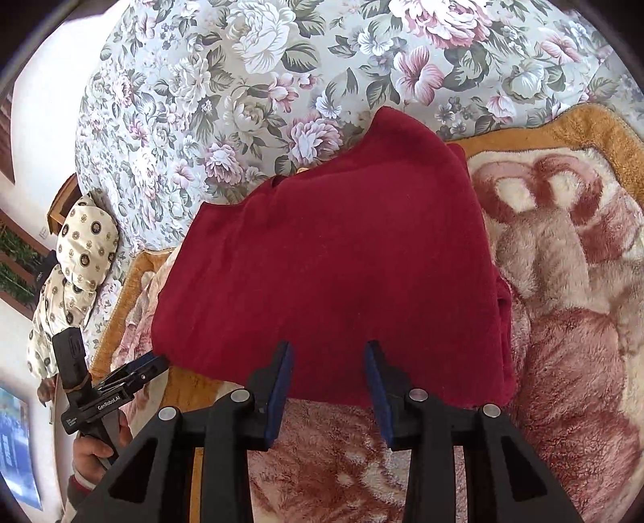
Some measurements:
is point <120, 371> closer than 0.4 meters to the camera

yes

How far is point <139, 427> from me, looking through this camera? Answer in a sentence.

Point <139, 427> appears at a camera distance of 0.257 meters.

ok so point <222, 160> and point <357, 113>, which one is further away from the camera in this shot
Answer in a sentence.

In this photo, of point <222, 160> and point <357, 113>, the more distant one is point <222, 160>.

